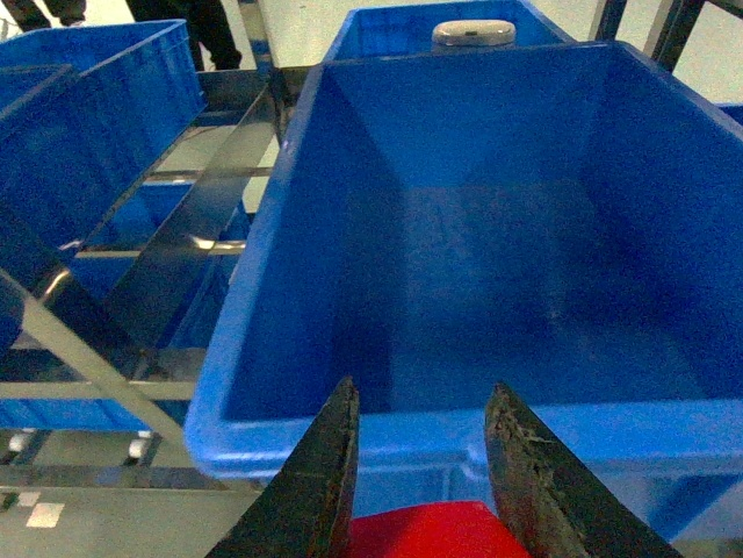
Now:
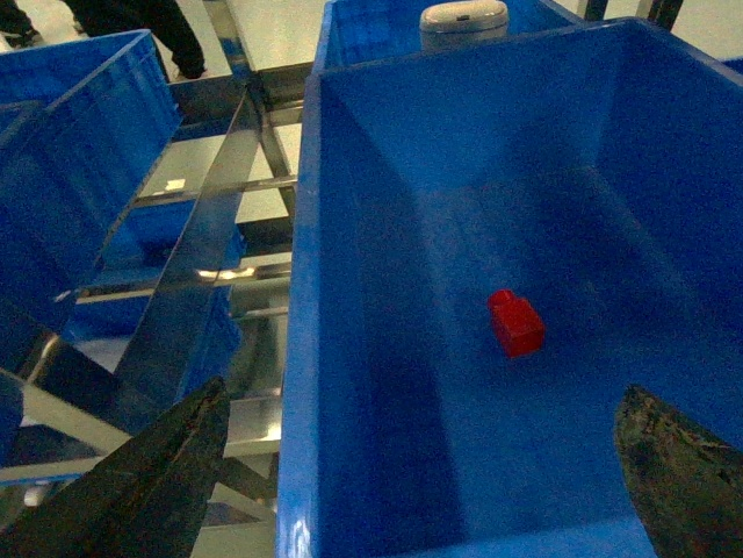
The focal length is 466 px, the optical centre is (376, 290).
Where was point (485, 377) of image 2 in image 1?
[438, 349]
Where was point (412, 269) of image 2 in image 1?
[389, 251]
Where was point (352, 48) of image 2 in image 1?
[370, 55]
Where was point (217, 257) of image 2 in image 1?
[216, 229]
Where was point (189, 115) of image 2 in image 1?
[213, 103]
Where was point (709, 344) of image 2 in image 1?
[651, 341]
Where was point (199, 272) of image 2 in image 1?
[193, 239]
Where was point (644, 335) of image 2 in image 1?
[593, 327]
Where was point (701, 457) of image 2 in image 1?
on the gripper
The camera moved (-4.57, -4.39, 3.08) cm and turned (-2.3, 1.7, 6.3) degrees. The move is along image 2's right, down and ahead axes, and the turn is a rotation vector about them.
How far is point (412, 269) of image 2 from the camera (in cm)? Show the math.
In image 1: (389, 251)
Lens distortion: small
With the camera's turn undone = (389, 251) rotated by (2.3, -1.7, -6.3) degrees = (370, 232)
Parallax in x = 370 - 412 = -42 px
Pixels from centre = 370 - 376 = -6 px
Depth = (focal length · move right - pixels from centre · move ahead) / parallax = (466 · (-4.57) - (-6) · 3.08) / (-42) = (-2129.62 - (-18.48)) / (-42) = -2111.14 / (-42) = 50.3 cm
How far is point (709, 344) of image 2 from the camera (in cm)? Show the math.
In image 1: (651, 341)
Lens distortion: small
With the camera's turn undone = (651, 341) rotated by (2.3, -1.7, -6.3) degrees = (635, 292)
Parallax in x = 635 - 709 = -74 px
Pixels from centre = 635 - 376 = 259 px
Depth = (focal length · move right - pixels from centre · move ahead) / parallax = (466 · (-4.57) - 259 · 3.08) / (-74) = (-2129.62 - 797.72) / (-74) = -2927.34 / (-74) = 39.6 cm
